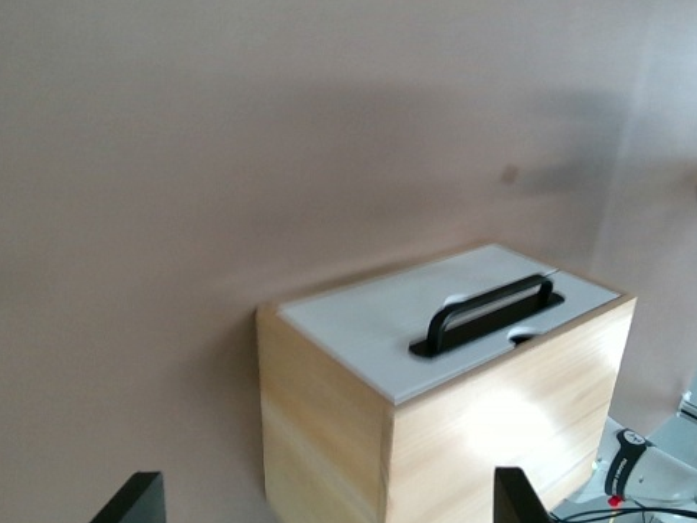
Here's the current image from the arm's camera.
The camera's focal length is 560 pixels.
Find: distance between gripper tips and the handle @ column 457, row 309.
332 millimeters
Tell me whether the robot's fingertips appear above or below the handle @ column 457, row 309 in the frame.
below
